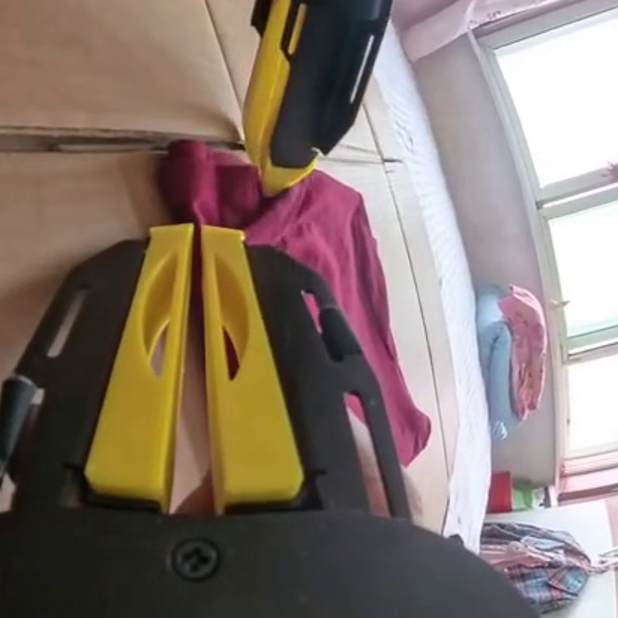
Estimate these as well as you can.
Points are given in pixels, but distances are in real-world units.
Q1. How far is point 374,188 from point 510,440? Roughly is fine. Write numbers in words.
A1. Two thousand one hundred ninety-three millimetres

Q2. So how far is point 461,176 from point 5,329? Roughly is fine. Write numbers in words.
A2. Two thousand one hundred eighty-two millimetres

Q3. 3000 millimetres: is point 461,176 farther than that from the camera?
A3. No

